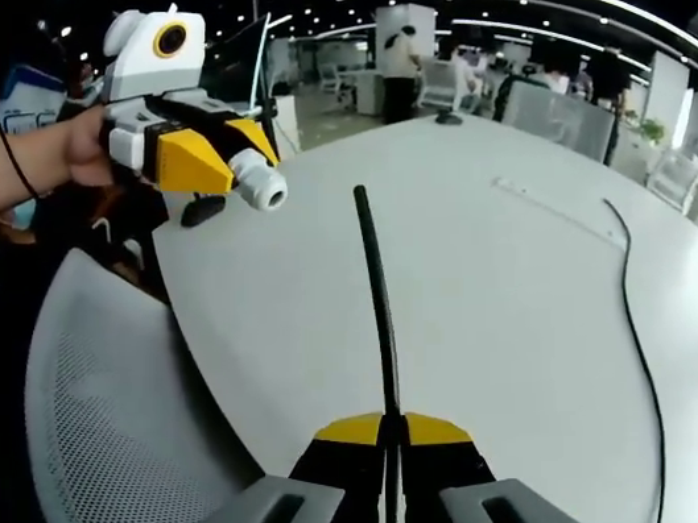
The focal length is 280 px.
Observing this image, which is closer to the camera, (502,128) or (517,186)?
(517,186)

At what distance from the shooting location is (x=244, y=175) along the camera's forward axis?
11.6 cm

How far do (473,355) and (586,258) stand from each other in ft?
0.889

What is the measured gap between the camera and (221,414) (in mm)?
226

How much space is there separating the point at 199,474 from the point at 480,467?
24.0 centimetres

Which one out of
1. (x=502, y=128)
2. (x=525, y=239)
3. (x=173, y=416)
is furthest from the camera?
(x=502, y=128)

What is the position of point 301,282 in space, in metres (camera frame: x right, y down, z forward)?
(-0.057, 0.025, 0.333)

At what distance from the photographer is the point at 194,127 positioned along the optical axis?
14.8 cm

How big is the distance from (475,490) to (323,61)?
5795 mm

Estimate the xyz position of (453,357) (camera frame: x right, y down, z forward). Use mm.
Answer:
(96, 90, 236)

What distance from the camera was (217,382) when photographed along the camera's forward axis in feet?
0.790

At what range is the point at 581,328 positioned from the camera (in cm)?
22.9

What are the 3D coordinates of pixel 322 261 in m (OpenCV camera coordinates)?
(-0.034, 0.000, 0.357)

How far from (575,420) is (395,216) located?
0.363m

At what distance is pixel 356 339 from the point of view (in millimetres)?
265

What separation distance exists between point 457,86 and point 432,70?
0.326 m

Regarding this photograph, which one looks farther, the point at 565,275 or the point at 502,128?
the point at 502,128

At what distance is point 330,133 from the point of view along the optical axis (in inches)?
124.80

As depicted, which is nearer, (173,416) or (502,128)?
(173,416)

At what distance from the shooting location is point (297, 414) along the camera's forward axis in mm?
213

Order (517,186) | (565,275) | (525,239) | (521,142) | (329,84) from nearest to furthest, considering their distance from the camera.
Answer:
1. (565,275)
2. (525,239)
3. (517,186)
4. (521,142)
5. (329,84)

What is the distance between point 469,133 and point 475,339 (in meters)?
0.759

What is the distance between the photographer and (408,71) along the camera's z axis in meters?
2.691
